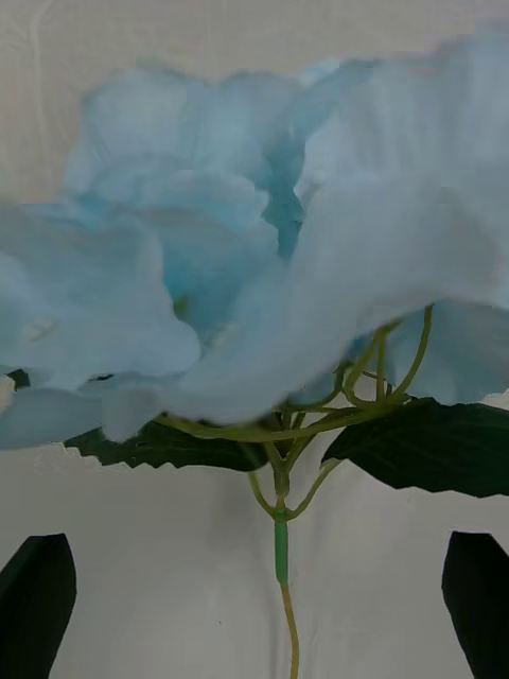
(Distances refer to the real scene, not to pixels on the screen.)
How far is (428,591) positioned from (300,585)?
0.175 ft

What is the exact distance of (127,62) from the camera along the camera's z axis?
0.433 feet

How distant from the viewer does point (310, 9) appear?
0.126 meters

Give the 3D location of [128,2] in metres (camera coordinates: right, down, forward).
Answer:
(-0.037, -0.105, 0.128)

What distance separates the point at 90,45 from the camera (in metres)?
0.131

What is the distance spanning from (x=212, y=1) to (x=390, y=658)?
10.26 inches

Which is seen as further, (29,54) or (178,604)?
(178,604)

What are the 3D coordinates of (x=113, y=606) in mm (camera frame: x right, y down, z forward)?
(-59, 116, 181)

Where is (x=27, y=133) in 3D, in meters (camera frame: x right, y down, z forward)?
(-0.074, -0.070, 0.138)

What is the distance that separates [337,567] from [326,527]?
0.064ft

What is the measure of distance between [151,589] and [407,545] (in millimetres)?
110

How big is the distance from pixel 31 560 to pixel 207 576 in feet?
0.357

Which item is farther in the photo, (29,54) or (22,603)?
(29,54)

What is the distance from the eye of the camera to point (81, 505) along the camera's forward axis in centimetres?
17.0

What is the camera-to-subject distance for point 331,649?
0.181m

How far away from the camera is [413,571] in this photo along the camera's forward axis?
0.558ft

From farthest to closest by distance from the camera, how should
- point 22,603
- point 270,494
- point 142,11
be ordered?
point 270,494 > point 142,11 > point 22,603

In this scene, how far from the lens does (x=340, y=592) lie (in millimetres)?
174

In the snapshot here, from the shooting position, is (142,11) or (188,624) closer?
(142,11)

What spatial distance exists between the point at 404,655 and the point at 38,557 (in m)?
0.173

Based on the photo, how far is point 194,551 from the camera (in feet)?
0.565

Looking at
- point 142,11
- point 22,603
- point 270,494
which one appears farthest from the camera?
point 270,494

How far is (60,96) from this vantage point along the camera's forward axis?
0.135m
